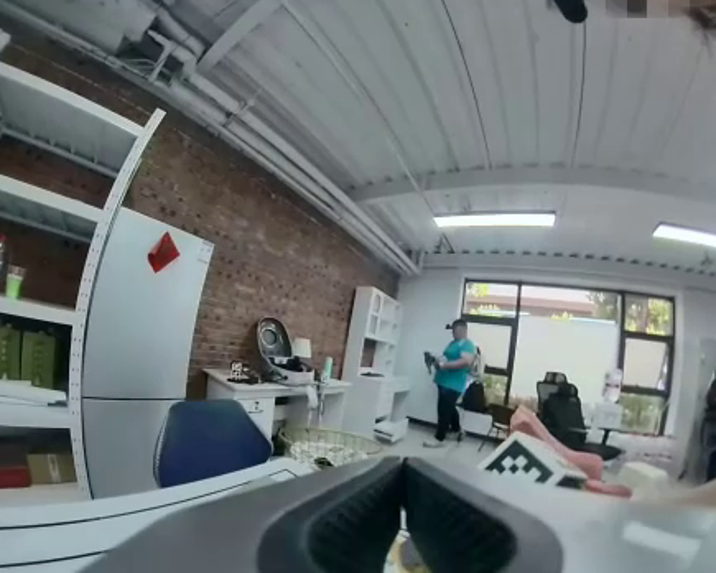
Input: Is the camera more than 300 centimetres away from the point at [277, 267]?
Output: No
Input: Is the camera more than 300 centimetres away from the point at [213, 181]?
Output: No
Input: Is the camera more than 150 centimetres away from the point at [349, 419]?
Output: Yes
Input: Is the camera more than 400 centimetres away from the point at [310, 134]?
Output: No
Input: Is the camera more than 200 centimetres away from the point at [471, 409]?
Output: Yes
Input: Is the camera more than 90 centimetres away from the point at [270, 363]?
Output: Yes
